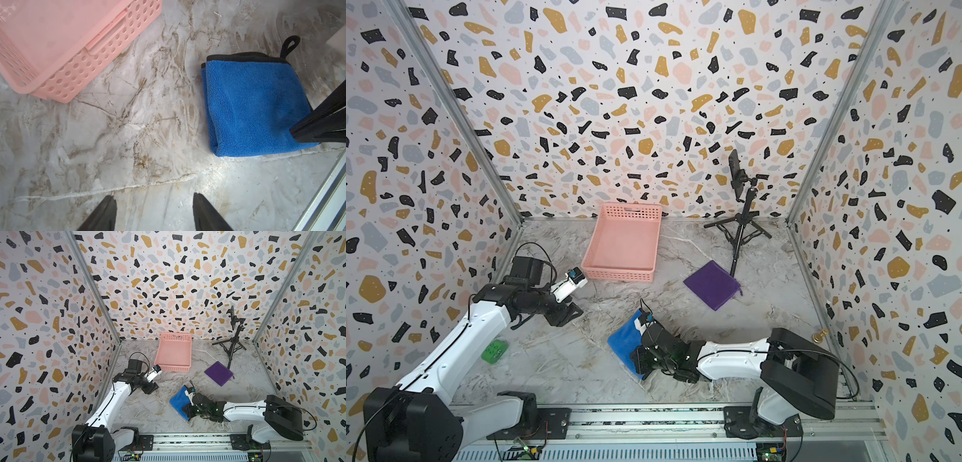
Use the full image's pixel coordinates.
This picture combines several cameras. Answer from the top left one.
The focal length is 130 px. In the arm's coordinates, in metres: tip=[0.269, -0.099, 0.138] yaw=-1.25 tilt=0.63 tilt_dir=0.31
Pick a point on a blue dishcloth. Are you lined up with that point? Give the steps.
Blue dishcloth: pixel (256, 103)
Where the gripper would land if lowered vertically: (155, 170)
Error right in the image ≈ 0.167 m
Error up in the image ≈ 0.099 m
Image right, in the arm's axes = (cos(yaw), sin(yaw)) = (cos(-1.25), sin(-1.25)) = (0.315, -0.949)
Image up, in the arm's axes = (-sin(yaw), cos(yaw)) = (0.949, 0.315)
Move = error right × image right + error up × image up = 0.167 × (0.315, -0.949) + 0.099 × (0.949, 0.315) = (0.147, -0.127) m
New position = tip + move = (0.269, -0.099) + (0.147, -0.127) = (0.416, -0.226) m
Length of the move = √(0.147² + (-0.127)²) = 0.194 m
Lined up (within 0.02 m)? 0.194 ≥ 0.02, so no
